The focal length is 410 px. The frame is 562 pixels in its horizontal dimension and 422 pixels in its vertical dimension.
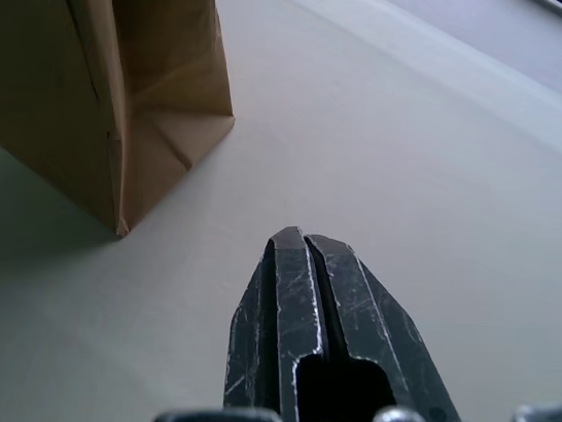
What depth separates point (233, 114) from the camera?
0.218m

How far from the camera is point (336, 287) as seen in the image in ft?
0.229

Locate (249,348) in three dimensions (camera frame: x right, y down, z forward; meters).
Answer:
(-0.005, 0.021, 0.063)

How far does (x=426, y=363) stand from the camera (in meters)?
0.062

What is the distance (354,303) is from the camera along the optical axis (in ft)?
0.220

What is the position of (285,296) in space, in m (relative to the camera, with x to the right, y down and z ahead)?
(0.001, 0.014, 0.067)

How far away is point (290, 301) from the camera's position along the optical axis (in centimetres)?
6.7

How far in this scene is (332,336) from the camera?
0.063m

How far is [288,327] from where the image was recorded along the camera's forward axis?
6.2 centimetres

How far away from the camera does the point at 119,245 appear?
0.176 metres

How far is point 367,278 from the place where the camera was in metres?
0.073

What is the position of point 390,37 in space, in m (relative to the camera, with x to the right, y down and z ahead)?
(0.074, -0.117, 0.269)
